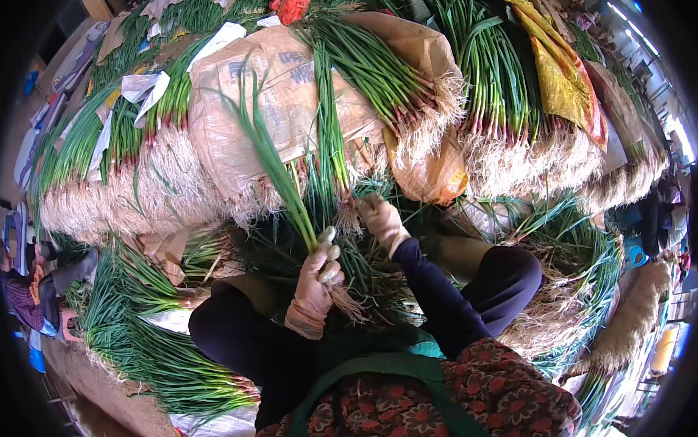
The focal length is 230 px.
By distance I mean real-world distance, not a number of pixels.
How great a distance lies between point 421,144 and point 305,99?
304 mm

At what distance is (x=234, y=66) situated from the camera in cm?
43.4

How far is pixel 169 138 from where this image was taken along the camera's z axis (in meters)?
0.367

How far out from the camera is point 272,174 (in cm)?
44.2

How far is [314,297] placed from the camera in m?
0.359

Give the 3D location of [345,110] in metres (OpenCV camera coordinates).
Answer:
(-0.010, -0.279, 0.557)

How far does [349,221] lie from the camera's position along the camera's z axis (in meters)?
0.553

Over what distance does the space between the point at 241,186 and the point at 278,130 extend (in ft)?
0.509

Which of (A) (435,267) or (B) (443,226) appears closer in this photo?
(A) (435,267)

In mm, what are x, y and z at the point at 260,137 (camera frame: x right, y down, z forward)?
(-196, -179, 469)

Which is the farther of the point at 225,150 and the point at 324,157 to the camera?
the point at 324,157

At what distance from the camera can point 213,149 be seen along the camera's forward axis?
420mm

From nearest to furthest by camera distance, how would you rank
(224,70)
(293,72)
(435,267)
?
1. (435,267)
2. (224,70)
3. (293,72)

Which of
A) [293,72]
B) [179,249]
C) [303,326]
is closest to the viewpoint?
[303,326]

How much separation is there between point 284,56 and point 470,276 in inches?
30.63

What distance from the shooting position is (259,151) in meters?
0.449

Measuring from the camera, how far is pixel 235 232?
0.653 metres

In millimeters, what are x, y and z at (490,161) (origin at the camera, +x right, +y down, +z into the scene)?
(310, -125, 430)

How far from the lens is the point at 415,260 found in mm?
399

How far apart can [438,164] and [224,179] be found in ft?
1.599

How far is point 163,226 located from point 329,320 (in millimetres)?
584

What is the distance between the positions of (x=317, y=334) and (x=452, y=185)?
461mm
